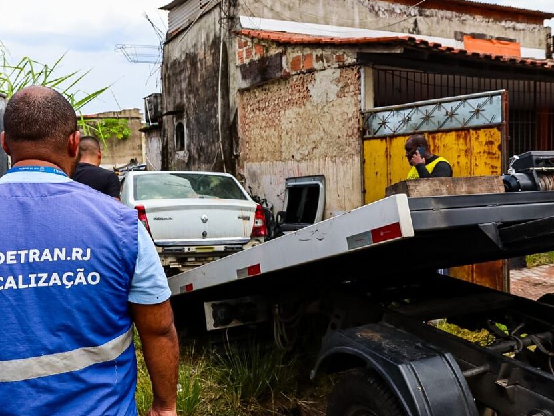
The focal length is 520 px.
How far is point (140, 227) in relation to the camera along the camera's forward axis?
1.54 meters

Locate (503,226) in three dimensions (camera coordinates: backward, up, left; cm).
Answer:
(-234, -8, -100)

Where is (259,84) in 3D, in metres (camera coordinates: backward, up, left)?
(-10.66, 2.52, 0.36)

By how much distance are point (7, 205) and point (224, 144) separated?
10881 millimetres

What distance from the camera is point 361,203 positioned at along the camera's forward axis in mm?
8402

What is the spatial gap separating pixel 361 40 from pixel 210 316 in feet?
18.5

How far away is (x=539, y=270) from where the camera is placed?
832 centimetres

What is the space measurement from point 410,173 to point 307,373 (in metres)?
2.40

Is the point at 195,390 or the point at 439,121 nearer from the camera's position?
the point at 195,390

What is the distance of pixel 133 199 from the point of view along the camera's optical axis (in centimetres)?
598

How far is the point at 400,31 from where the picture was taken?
13.3 meters

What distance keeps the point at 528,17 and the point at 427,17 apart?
3.85 metres

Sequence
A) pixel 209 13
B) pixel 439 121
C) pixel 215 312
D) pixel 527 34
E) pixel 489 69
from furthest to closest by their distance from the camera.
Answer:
pixel 527 34 → pixel 209 13 → pixel 489 69 → pixel 439 121 → pixel 215 312

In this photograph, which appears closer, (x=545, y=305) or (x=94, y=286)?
(x=94, y=286)

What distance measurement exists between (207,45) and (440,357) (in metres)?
11.5

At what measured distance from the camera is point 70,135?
1.57m

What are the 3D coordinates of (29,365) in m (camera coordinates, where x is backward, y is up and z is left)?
(-1.39, -0.42, 0.66)

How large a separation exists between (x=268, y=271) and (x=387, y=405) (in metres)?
0.89

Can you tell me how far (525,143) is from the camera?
1203 cm

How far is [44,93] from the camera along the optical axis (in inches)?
60.0

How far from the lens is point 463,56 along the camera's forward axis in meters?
8.15

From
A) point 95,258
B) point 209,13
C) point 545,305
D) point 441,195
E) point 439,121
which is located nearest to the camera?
point 95,258

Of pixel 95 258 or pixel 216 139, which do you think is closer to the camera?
pixel 95 258
